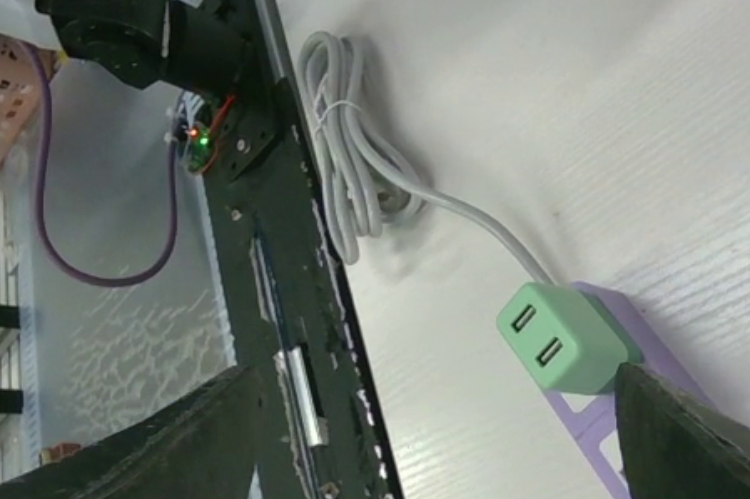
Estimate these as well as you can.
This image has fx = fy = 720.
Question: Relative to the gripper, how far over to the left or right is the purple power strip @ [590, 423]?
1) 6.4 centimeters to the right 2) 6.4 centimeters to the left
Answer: 1)

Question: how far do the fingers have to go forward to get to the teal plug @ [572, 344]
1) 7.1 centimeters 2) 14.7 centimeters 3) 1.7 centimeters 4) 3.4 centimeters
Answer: 1)

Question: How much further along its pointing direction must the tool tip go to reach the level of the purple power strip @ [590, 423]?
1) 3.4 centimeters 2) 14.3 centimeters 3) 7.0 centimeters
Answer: 3)

